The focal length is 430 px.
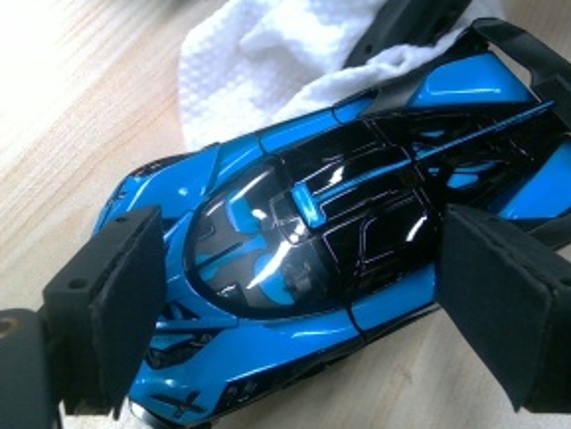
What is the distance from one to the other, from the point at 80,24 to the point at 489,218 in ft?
0.549

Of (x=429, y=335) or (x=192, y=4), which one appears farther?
(x=192, y=4)

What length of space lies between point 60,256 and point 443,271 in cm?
10.8

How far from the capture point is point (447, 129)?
0.377ft

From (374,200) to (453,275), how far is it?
2.5 centimetres

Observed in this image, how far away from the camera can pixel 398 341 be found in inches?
4.80

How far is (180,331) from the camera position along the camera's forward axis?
0.094 m

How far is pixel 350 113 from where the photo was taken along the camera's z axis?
0.364 feet

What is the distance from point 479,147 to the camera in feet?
0.373

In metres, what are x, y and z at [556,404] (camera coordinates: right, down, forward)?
(0.041, 0.029, 0.067)

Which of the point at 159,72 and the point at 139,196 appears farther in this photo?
the point at 159,72

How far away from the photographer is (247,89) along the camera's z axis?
143 millimetres

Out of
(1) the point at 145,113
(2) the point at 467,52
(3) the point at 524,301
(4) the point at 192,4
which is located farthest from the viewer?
(4) the point at 192,4

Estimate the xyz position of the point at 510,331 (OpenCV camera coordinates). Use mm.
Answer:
(36, 19, 71)

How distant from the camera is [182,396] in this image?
9.3 centimetres

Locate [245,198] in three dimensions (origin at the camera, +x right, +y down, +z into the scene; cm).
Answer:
(-1.0, -0.4, 10.8)

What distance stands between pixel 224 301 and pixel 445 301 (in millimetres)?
48

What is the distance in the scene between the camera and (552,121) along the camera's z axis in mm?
121

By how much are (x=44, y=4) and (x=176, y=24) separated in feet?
0.191

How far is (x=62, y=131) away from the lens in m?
0.146

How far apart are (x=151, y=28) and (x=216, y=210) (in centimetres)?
10.2

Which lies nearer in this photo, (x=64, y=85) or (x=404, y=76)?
(x=404, y=76)

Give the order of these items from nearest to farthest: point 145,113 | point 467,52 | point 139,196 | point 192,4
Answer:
point 139,196 < point 467,52 < point 145,113 < point 192,4
